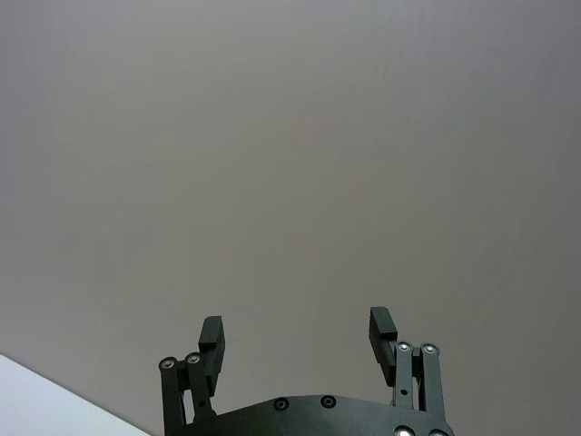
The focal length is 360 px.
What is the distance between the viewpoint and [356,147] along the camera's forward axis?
31.4 cm

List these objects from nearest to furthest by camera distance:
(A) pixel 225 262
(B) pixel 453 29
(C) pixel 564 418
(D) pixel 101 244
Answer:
(C) pixel 564 418 → (B) pixel 453 29 → (A) pixel 225 262 → (D) pixel 101 244

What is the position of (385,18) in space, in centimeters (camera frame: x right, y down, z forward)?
(8.3, -17.3, 30.6)

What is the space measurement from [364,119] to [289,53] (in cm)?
9.8

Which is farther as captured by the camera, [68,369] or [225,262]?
[68,369]

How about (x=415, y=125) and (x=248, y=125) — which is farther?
(x=248, y=125)

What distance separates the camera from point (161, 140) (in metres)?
0.38

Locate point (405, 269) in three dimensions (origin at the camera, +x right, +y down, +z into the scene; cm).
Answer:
(9.6, 4.2, 29.4)

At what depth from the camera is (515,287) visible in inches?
10.52

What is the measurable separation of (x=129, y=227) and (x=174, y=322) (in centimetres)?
11.6

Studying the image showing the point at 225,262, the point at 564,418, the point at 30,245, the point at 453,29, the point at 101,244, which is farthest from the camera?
the point at 30,245

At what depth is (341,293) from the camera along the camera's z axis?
310mm

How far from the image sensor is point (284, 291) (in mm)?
327

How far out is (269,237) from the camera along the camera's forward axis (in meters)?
0.34

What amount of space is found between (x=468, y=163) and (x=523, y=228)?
6.4 cm

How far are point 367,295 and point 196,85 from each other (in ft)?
0.88

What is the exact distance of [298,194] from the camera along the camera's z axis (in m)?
0.33

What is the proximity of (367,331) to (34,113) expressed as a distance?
17.95 inches

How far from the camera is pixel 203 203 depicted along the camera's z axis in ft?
1.19

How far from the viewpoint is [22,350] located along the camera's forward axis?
16.91 inches

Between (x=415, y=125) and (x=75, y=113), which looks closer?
(x=415, y=125)

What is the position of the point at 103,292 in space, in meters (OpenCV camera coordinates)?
(-0.207, 0.082, 0.397)

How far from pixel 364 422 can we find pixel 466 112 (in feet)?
0.86
